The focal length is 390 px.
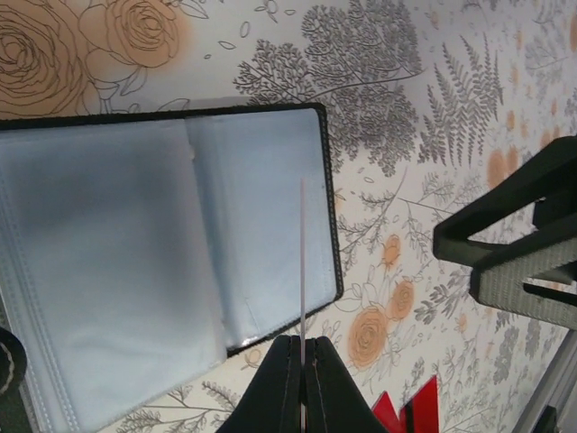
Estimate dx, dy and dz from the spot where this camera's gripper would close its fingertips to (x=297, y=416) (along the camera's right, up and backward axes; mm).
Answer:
(-2, 2, 32)

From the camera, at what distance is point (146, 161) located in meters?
0.130

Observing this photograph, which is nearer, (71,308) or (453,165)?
(71,308)

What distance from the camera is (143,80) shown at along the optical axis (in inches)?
5.48

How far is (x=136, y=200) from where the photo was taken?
0.129 meters

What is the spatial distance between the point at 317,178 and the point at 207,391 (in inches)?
4.24

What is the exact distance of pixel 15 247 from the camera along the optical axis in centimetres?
11.1

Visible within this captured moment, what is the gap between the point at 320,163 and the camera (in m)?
0.189

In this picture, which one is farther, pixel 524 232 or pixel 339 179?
pixel 524 232

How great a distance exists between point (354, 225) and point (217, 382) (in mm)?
110

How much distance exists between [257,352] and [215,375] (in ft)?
0.076

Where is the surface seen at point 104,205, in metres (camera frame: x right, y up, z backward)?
(-0.058, 0.004, -0.123)

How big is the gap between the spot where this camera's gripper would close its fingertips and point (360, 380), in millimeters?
166

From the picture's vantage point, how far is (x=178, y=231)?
5.50 inches

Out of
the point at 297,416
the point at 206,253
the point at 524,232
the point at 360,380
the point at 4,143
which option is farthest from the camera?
the point at 524,232

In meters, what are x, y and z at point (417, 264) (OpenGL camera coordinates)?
(0.092, -0.034, -0.275)

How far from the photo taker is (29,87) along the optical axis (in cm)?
11.7

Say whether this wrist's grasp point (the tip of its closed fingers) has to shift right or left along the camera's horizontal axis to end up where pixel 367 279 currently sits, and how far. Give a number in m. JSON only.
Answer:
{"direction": "right", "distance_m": 0.044}

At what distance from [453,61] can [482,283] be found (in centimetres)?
21.3

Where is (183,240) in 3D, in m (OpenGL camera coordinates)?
(-0.038, -0.009, -0.141)

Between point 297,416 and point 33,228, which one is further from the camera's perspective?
point 33,228

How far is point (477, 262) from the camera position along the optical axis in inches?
5.34

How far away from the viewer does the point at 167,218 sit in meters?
0.137

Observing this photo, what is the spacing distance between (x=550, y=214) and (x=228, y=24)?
162 mm

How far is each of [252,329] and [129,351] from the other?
0.174ft

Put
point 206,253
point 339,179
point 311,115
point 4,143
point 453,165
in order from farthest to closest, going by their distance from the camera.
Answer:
point 453,165
point 339,179
point 311,115
point 206,253
point 4,143

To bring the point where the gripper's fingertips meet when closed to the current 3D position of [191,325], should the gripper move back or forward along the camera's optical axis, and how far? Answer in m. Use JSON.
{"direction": "forward", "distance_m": 0.051}
